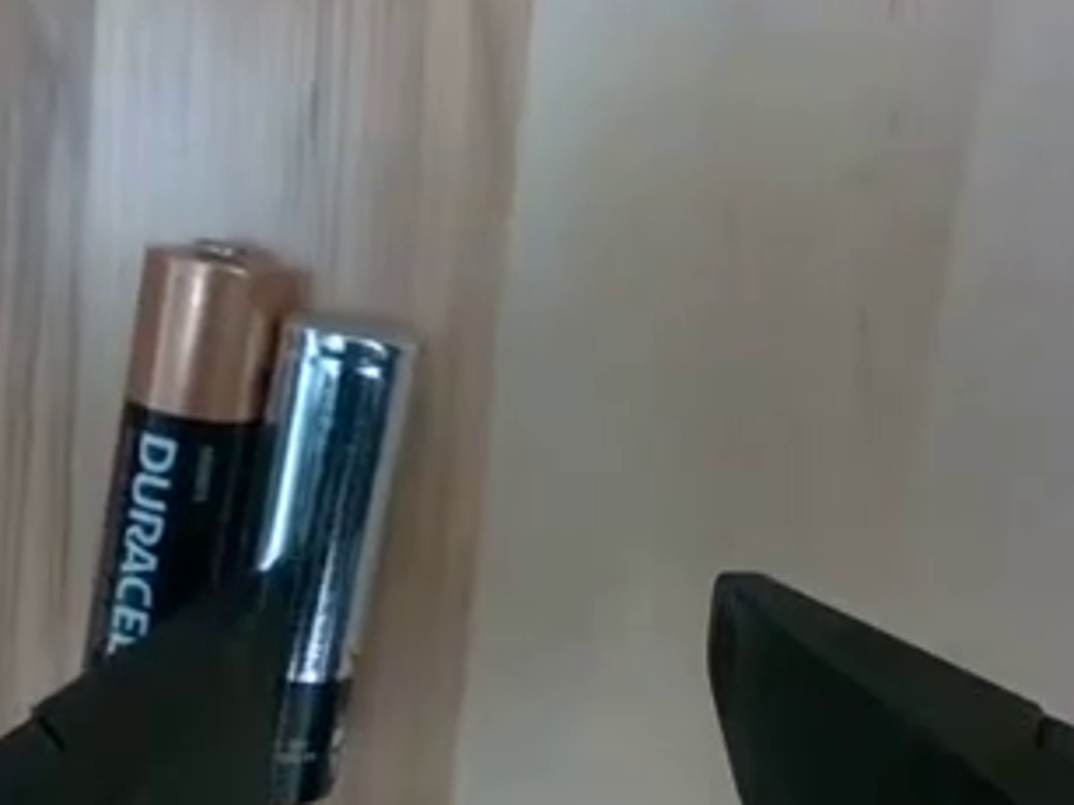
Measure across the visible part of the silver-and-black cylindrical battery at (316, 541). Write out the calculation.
Physical size: about 4.7 cm
Edge pixels: (275, 801), (351, 321)
Size in pixels = sqrt((351 - 275)^2 + (801 - 321)^2) = 486 px
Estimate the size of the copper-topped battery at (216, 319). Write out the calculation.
Physical size: about 1.7 cm
Edge pixels: (202, 419), (227, 243)
Size in pixels = sqrt((227 - 202)^2 + (419 - 243)^2) = 178 px
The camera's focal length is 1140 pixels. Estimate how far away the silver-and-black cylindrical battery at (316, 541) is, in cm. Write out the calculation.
Depth = focal length * physical size / size in pixels = 1140 * 4.7 / 486 = 11.0 cm
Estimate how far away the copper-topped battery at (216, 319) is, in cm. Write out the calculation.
Depth = focal length * physical size / size in pixels = 1140 * 1.7 / 178 = 10.9 cm
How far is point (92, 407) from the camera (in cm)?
11.6
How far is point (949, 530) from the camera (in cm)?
11.4
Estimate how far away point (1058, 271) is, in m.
0.109
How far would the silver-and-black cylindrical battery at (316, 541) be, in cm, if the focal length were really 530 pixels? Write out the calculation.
Depth = focal length * physical size / size in pixels = 530 * 4.7 / 486 = 5.1 cm
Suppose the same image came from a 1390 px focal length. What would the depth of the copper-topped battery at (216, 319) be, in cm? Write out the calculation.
Depth = focal length * physical size / size in pixels = 1390 * 1.7 / 178 = 13.3 cm
